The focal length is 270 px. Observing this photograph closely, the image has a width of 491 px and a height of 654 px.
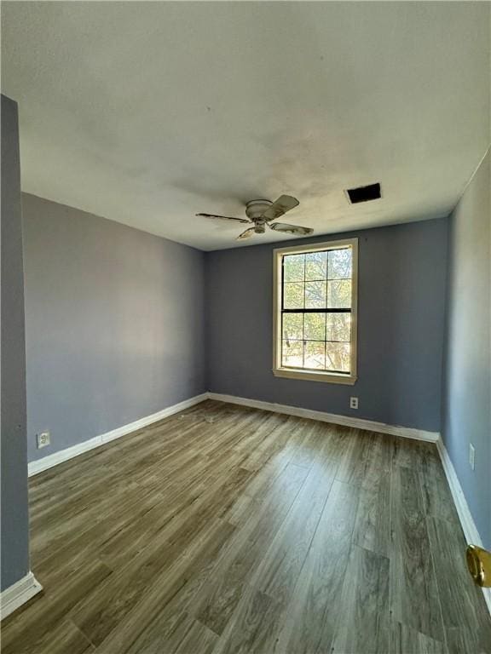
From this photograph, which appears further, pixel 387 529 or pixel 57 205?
pixel 57 205

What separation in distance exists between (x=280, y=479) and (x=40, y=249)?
2902 mm

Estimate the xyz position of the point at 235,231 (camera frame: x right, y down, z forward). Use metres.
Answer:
(-0.12, -1.15, 3.21)

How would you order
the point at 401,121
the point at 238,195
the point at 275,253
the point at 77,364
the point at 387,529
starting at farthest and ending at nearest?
the point at 275,253 > the point at 77,364 > the point at 238,195 > the point at 387,529 > the point at 401,121

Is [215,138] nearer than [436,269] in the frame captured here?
Yes

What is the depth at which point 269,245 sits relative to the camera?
382 centimetres

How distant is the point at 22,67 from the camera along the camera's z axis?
3.59 ft

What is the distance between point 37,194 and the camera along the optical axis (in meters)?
2.30

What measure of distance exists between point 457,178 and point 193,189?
2.00m

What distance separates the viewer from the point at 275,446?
284cm

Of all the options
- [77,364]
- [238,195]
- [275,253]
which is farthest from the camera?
[275,253]

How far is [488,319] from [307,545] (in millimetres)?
1707

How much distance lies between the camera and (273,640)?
1.13 meters

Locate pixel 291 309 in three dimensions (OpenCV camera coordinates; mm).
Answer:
(648, -248, 3797)

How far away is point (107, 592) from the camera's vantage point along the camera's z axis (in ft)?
4.35

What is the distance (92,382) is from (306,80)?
9.81 feet

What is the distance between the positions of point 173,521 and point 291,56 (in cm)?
256

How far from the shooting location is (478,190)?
1824 millimetres

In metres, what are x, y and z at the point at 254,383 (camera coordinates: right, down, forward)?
(0.13, 0.85, 4.02)

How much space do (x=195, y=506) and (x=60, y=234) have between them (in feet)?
8.61

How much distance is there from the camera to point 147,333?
11.2 ft

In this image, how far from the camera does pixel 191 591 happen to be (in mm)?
1333

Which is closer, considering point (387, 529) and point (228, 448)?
point (387, 529)
